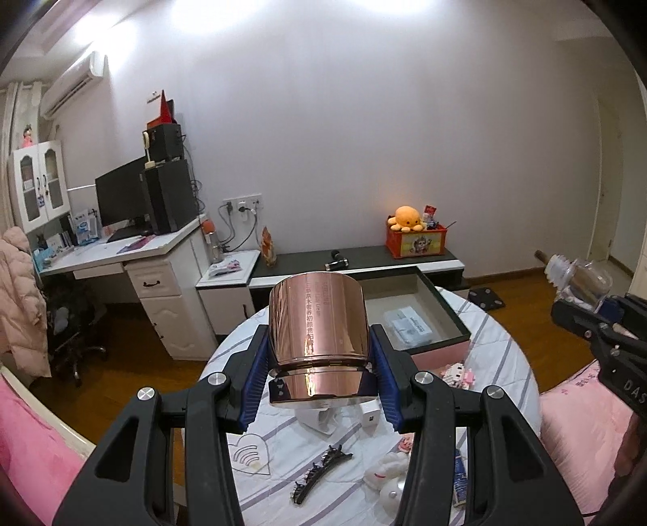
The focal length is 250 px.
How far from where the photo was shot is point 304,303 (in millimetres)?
100

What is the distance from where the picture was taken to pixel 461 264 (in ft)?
4.046

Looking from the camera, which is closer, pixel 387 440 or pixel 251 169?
pixel 387 440

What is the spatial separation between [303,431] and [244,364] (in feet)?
0.870

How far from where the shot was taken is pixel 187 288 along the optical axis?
1146mm

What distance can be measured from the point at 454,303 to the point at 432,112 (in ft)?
4.271

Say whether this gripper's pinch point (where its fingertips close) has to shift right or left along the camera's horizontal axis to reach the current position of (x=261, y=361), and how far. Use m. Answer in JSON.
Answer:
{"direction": "left", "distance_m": 0.021}

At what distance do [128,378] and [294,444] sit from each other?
1542mm

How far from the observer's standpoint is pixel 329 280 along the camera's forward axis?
10.6 cm

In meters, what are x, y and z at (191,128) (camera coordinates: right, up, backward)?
(-0.761, 0.839, -1.200)

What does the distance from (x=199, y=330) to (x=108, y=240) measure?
3.125 feet

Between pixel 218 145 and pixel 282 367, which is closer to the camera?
pixel 282 367

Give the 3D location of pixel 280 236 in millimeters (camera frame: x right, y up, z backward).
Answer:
(-229, 189, -1525)

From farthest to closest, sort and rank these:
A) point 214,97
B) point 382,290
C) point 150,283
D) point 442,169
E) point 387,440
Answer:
point 442,169, point 214,97, point 150,283, point 382,290, point 387,440

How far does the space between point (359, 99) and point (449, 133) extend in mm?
599

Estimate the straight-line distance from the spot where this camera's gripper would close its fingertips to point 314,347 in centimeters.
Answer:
4.2

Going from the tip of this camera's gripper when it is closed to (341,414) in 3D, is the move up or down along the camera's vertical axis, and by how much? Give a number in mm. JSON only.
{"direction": "down", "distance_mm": 165}

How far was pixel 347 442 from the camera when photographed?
0.834ft

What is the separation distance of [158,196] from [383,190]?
1271 millimetres

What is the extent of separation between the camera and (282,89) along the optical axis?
1.135 metres

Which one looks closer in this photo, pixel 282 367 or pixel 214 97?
pixel 282 367

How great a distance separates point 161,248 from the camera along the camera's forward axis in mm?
971

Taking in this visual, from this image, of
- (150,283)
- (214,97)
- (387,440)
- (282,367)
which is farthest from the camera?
(214,97)

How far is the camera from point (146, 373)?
1.185 m

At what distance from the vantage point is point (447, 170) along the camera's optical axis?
1.347 meters

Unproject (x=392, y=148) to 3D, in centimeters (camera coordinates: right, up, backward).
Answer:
(44.5, 69.5, -130.0)

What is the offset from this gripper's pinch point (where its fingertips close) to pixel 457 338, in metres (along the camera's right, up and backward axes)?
(0.211, -0.073, -0.189)
